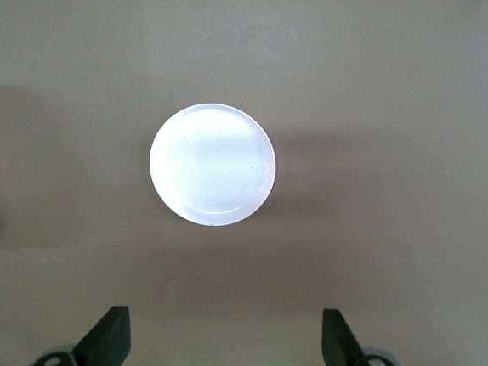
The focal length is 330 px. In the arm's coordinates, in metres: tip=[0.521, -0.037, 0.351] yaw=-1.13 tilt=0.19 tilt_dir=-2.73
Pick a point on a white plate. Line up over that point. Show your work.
White plate: at (212, 160)
Spot straight below the gripper: (242, 166)
Error right in the picture ≈ -0.045 m
Error up in the picture ≈ 0.009 m
Picture right, in the arm's axes = (cos(yaw), sin(yaw)) = (cos(-1.13), sin(-1.13)) = (0.427, -0.904)
Picture up, in the arm's axes = (-sin(yaw), cos(yaw)) = (0.904, 0.427)
Move = error right × picture right + error up × picture up = -0.045 × (0.427, -0.904) + 0.009 × (0.904, 0.427) = (-0.011, 0.045) m
New position = tip + move = (0.521, -0.037) + (-0.011, 0.045) = (0.510, 0.008) m
Length of the move = √((-0.011)² + 0.045²) = 0.046 m
Lined up to begin with (within 0.02 m)? 0.046 ≥ 0.02, so no
